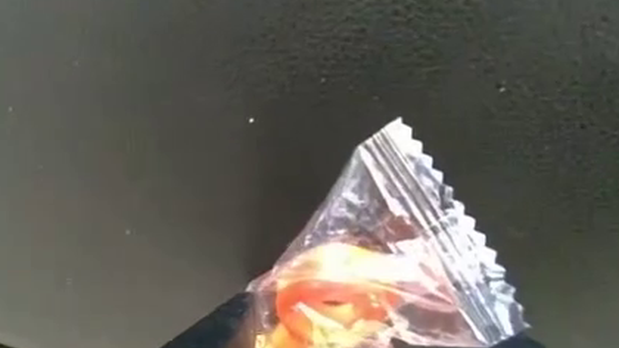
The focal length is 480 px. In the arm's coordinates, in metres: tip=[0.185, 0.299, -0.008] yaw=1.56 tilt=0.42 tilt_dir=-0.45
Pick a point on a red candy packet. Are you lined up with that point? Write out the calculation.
Red candy packet: pixel (386, 273)
Where the gripper would land: (346, 310)
Gap right in the image ≈ 0.007 m
Gap up in the image ≈ 0.026 m
Image right, in the arm's axes = (cos(yaw), sin(yaw)) = (cos(1.56), sin(1.56)) = (0.011, 1.000)
Image up, in the arm's axes = (-sin(yaw), cos(yaw)) = (-1.000, 0.011)
Move = gap right × image right + gap up × image up = 0.007 × (0.011, 1.000) + 0.026 × (-1.000, 0.011) = (-0.026, 0.007) m
New position = tip + move = (0.185, 0.299) + (-0.026, 0.007) = (0.159, 0.306) m
Distance to move = √((-0.026)² + 0.007²) = 0.027 m
Lined up (within 0.02 m)? 0.027 ≥ 0.02, so no
